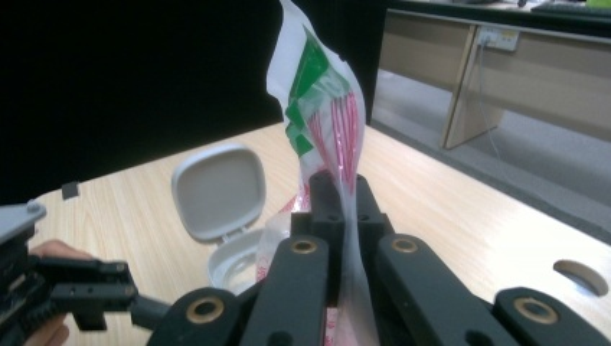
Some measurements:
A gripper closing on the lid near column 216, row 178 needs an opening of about 7.3 centimeters.
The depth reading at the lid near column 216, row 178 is 24.4 centimeters.
